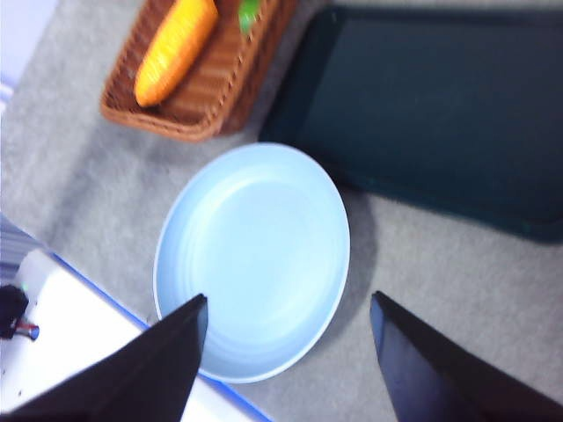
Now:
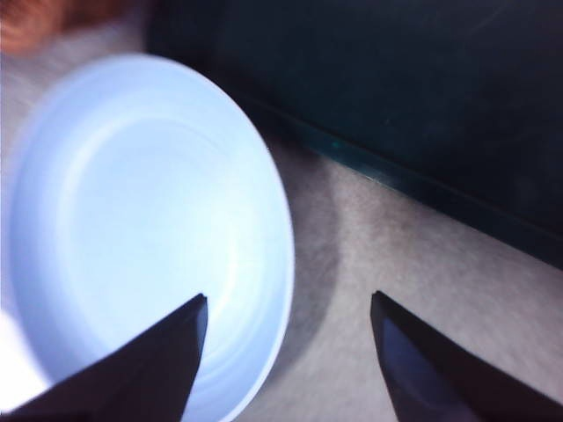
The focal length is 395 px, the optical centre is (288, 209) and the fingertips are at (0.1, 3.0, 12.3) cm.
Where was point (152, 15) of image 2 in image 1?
[262, 126]
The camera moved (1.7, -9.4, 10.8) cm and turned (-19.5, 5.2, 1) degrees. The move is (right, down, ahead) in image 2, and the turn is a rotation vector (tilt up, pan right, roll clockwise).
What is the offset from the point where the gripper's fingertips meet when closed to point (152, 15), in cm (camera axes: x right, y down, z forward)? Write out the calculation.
Match in image 1: (262, 126)
Lens distortion: small
Corrected for the turn = (262, 126) rotated by (19.5, -5.2, -1) degrees = (216, -33)
Parallax in x = 216 - 152 = 64 px
Pixels from centre = 216 - 288 = -72 px
Depth = (focal length * move right - pixels from centre * move ahead) / parallax = (395 * 1.7 - (-72) * 10.8) / 64 = (671.5 - (-777.6)) / 64 = 1449.1 / 64 = 22.6 cm
Right of the camera = (x - centre x) * depth / focal length = (152 - 288) * 22.6 / 395 = -7.8 cm
Down from the camera = (y - centre y) * depth / focal length = (15 - 209) * 22.6 / 395 = -11.1 cm
From the fingertips = (right, down, depth) - fingertips = (-7.8, -11.1, 22.6) - (0.1, 3.0, 12.3) = (-7.9, -14.1, 10.3) cm
If I closed now, would that point be between the fingertips? no
